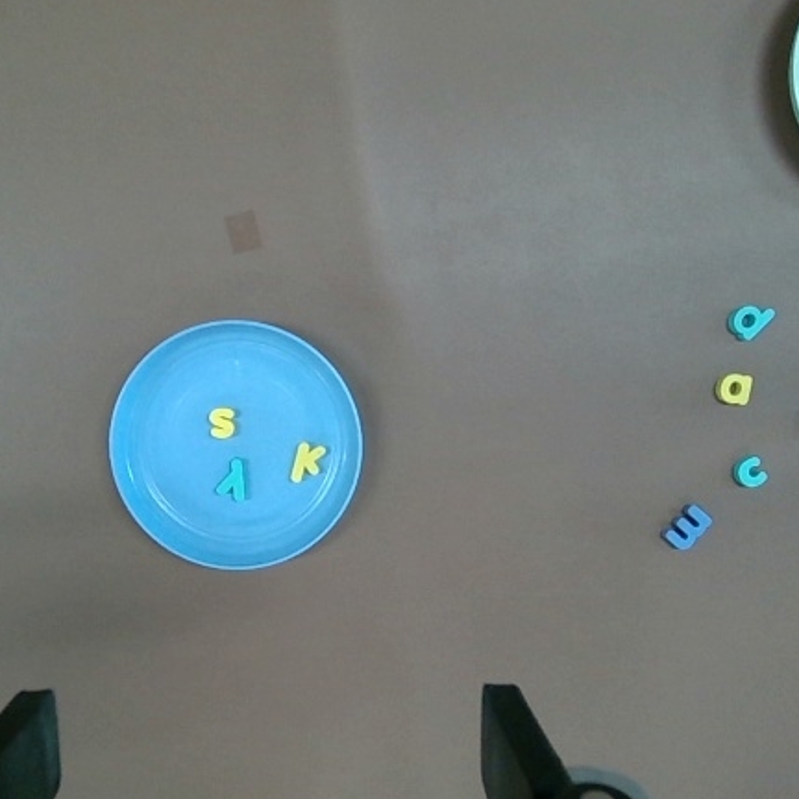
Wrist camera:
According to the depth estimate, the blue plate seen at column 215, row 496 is fifty-nine centimetres from the camera.
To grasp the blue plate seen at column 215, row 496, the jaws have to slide left.
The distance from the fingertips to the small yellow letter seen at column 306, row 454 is forty-two centimetres.
